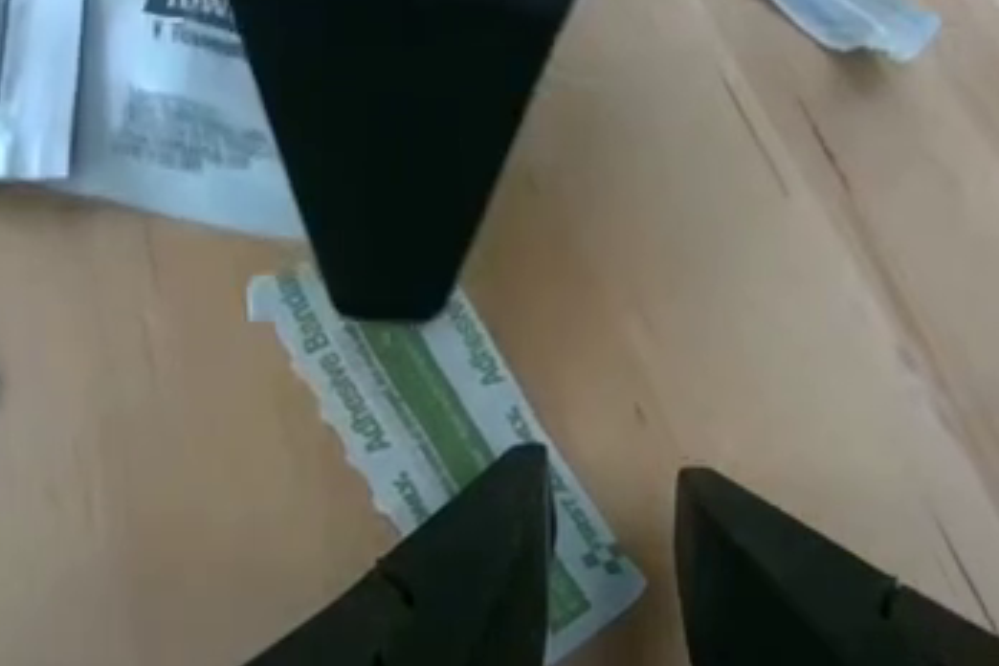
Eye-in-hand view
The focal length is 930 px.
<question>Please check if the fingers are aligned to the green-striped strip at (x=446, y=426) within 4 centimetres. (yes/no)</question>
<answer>Yes.</answer>
